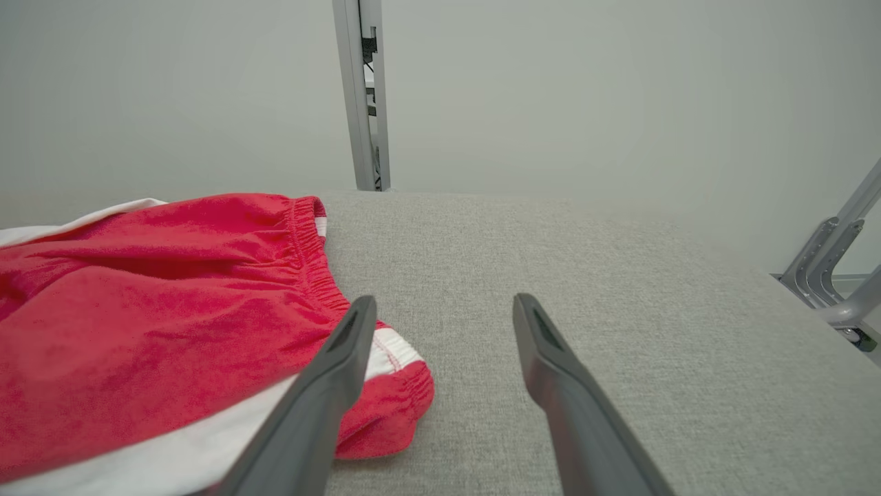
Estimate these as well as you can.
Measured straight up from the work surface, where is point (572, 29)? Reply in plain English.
Its height is 14.7 cm.
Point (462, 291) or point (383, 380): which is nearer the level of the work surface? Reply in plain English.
It's point (462, 291).
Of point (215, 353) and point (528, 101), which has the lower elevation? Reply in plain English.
Point (215, 353) is lower.
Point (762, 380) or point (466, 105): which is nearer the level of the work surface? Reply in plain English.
Point (762, 380) is lower.
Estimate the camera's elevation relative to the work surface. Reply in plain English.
It's 14.8 cm up.
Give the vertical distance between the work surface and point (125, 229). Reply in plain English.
Its height is 2.2 cm.
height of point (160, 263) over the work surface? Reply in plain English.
Its height is 2.0 cm.
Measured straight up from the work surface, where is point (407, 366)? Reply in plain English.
It's 2.8 cm up.
